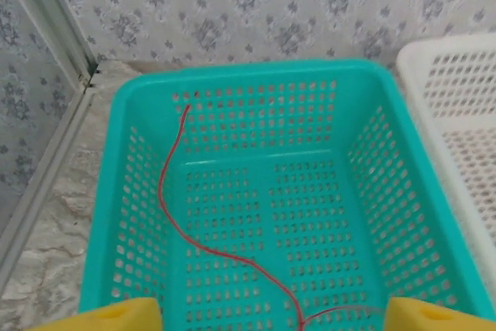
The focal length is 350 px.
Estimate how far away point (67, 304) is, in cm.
32.0
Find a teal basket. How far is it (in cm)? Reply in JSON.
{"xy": [246, 72], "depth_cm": 33.1}
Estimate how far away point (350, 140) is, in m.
0.380
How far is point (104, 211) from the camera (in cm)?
25.0
